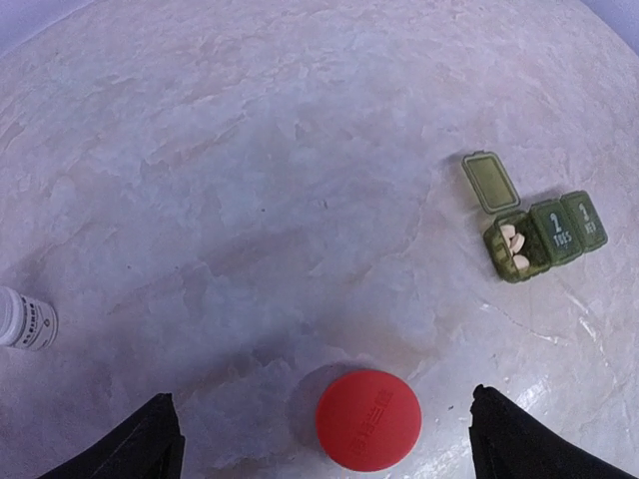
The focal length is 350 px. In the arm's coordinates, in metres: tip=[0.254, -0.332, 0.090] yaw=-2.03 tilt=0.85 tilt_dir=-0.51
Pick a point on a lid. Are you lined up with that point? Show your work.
Lid: at (369, 413)
Spot straight below the gripper: (317, 401)
Gap right in the image ≈ 0.025 m
Gap up in the image ≈ -0.008 m
Image right, in the arm's axes = (cos(yaw), sin(yaw)) = (cos(-2.03), sin(-2.03)) = (-0.443, -0.896)
Image up, in the arm's axes = (-sin(yaw), cos(yaw)) = (0.896, -0.443)
Move = gap right × image right + gap up × image up = 0.025 × (-0.443, -0.896) + (-0.008) × (0.896, -0.443) = (-0.018, -0.019) m
New position = tip + move = (0.254, -0.332) + (-0.018, -0.019) = (0.236, -0.351) m
Distance to move = √((-0.018)² + (-0.019)²) = 0.026 m
Lined up (within 0.02 m)? 0.026 ≥ 0.02, so no
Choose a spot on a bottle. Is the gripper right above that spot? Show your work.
Bottle: at (27, 319)
Spot straight below the gripper: (317, 401)
Gap right in the image ≈ -0.170 m
Gap up in the image ≈ 0.028 m
Image right, in the arm's axes = (cos(yaw), sin(yaw)) = (cos(-2.03), sin(-2.03)) = (-0.443, -0.896)
Image up, in the arm's axes = (-sin(yaw), cos(yaw)) = (0.896, -0.443)
Move = gap right × image right + gap up × image up = -0.170 × (-0.443, -0.896) + 0.028 × (0.896, -0.443) = (0.100, 0.140) m
New position = tip + move = (0.254, -0.332) + (0.100, 0.140) = (0.354, -0.192) m
Distance to move = √(0.100² + 0.140²) = 0.172 m
Lined up (within 0.02 m)? 0.172 ≥ 0.02, so no
